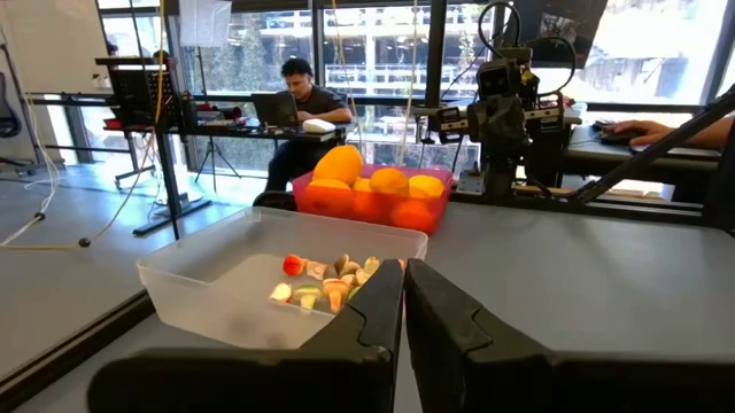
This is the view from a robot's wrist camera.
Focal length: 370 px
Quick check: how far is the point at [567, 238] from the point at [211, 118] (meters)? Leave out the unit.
2.58
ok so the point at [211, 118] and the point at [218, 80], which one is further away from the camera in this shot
point at [218, 80]
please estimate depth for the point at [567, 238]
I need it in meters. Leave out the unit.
0.59
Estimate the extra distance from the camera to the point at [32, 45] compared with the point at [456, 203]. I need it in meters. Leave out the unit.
2.50
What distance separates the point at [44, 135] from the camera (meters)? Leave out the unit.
3.88
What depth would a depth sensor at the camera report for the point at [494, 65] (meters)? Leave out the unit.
0.55
